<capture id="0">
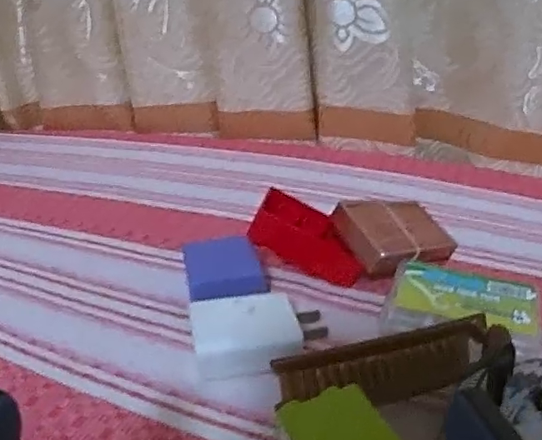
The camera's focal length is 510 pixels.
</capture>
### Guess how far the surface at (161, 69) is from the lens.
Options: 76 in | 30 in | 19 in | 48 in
19 in

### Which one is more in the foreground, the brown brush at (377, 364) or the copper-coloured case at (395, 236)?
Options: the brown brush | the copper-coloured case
the brown brush

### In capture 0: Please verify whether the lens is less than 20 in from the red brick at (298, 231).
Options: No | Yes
Yes

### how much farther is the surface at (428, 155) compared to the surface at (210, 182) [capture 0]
3 in

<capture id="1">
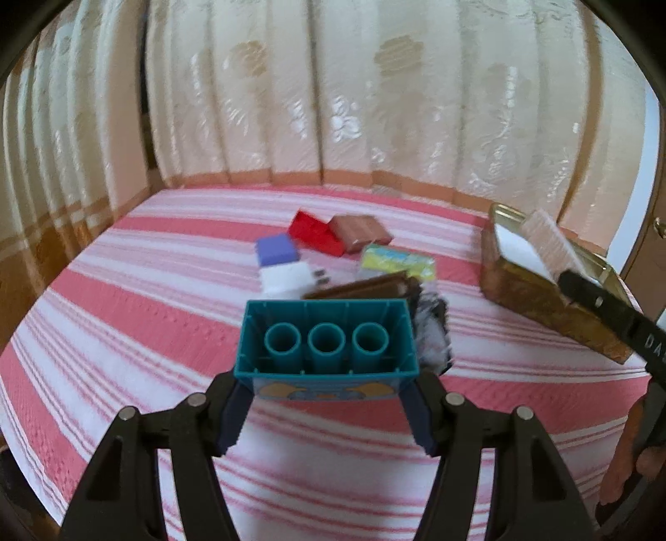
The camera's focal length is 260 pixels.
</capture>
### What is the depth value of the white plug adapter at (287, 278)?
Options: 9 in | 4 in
9 in

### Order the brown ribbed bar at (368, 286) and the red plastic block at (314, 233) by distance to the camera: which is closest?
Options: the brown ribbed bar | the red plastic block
the brown ribbed bar

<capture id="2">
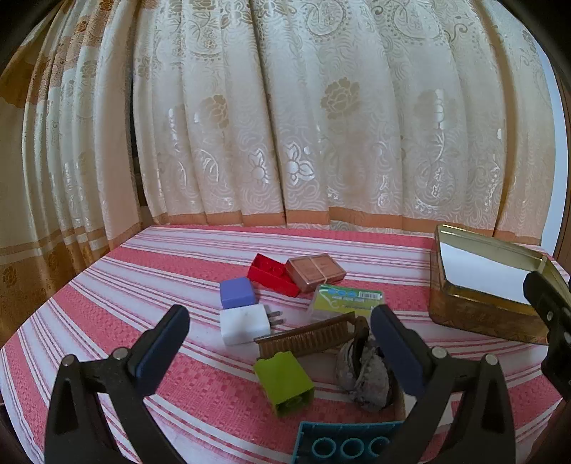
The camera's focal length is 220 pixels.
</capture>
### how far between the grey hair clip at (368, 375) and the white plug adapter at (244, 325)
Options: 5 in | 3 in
5 in

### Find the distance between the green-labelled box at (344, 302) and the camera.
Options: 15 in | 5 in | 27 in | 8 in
8 in

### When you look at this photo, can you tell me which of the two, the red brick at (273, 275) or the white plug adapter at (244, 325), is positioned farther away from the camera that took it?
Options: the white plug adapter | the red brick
the red brick

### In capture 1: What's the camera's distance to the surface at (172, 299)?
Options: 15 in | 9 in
9 in

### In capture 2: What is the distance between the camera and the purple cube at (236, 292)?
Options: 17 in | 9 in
9 in

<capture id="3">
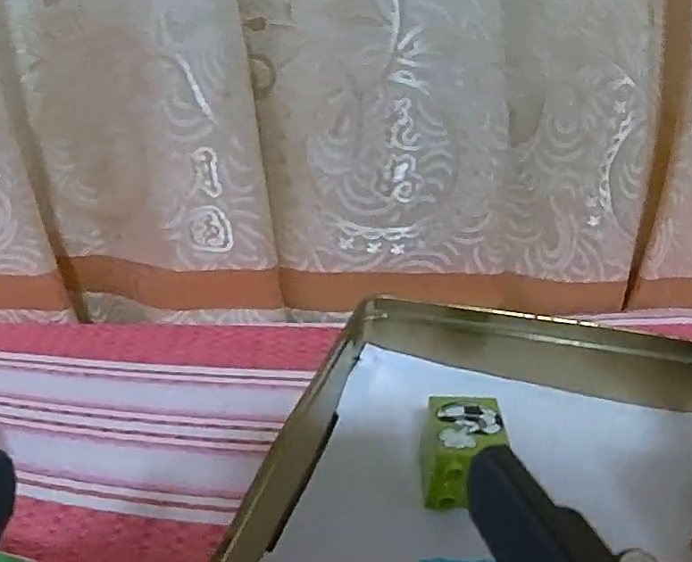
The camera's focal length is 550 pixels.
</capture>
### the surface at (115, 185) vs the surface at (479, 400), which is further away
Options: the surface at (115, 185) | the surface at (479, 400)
the surface at (115, 185)

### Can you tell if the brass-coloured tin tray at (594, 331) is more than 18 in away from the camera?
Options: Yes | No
No

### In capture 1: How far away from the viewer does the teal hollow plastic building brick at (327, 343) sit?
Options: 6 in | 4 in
4 in

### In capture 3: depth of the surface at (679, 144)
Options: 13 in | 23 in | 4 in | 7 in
13 in

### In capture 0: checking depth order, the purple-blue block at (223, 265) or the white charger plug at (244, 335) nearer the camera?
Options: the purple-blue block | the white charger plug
the white charger plug

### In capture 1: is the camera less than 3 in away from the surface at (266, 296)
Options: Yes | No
No

